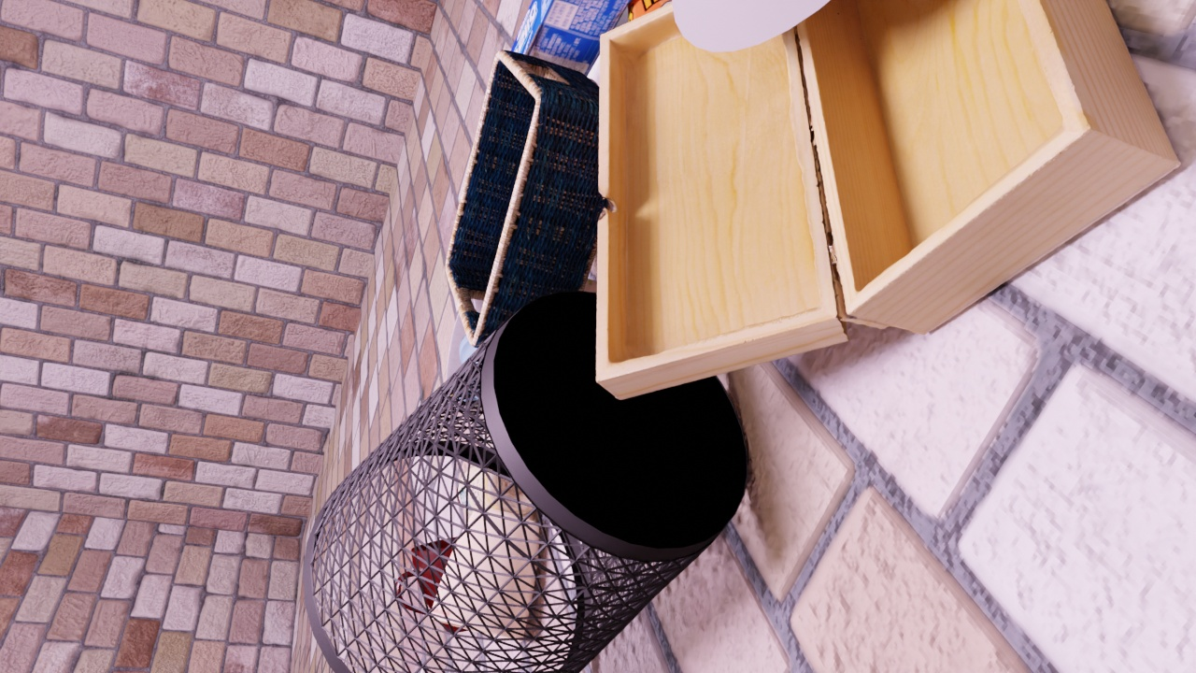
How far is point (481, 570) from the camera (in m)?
0.748
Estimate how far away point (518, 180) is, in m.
0.596
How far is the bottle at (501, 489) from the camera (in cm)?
86.7
